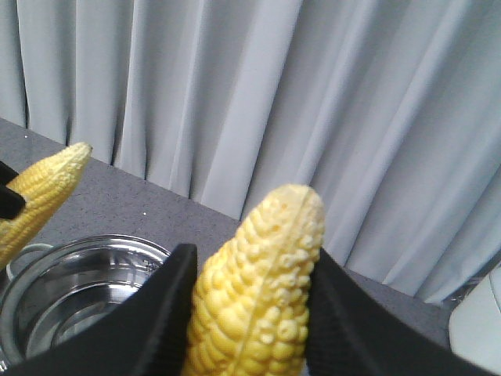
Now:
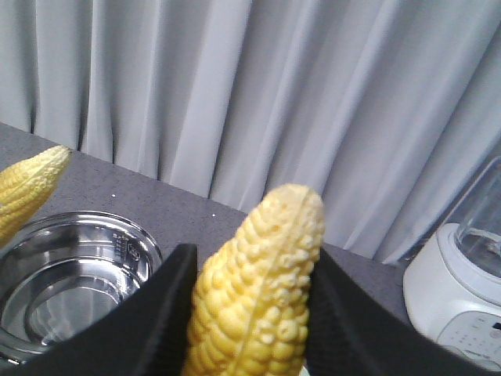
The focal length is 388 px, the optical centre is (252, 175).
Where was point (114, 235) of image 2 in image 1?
[145, 261]
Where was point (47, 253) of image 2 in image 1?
[76, 275]
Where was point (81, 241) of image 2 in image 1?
[112, 264]
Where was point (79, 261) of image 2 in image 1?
[109, 285]
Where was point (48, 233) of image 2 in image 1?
[78, 256]
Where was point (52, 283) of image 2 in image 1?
[80, 309]
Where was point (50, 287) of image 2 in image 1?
[77, 313]
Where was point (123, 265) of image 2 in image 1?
hidden
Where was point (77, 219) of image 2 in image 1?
[109, 243]
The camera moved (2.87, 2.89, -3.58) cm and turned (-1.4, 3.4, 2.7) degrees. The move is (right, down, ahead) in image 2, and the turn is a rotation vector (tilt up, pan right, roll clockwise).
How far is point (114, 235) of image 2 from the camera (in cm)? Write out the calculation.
Same point in image 1: (145, 261)
Lens distortion: small
Corrected for the turn = (145, 261) rotated by (1.4, -3.4, -2.7) degrees = (124, 258)
Disparity in y = 258 − 235 = 23 px
Pixels from centre = 258 − 175 = 83 px
Depth = (focal length × move down − pixels from centre × move ahead) ÷ disparity = (388 × 2.89 − 83 × (-3.58)) ÷ 23 = (1121.32 − (-297.14)) ÷ 23 = 1418.46 ÷ 23 = 61.7 cm
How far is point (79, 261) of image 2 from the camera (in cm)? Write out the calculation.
Same point in image 1: (109, 285)
Lens distortion: small
Corrected for the turn = (109, 285) rotated by (1.4, -3.4, -2.7) degrees = (89, 285)
Disparity in y = 285 − 261 = 24 px
Pixels from centre = 285 − 175 = 110 px
Depth = (focal length × move down − pixels from centre × move ahead) ÷ disparity = (388 × 2.89 − 110 × (-3.58)) ÷ 24 = (1121.32 − (-393.8)) ÷ 24 = 1515.12 ÷ 24 = 63.1 cm
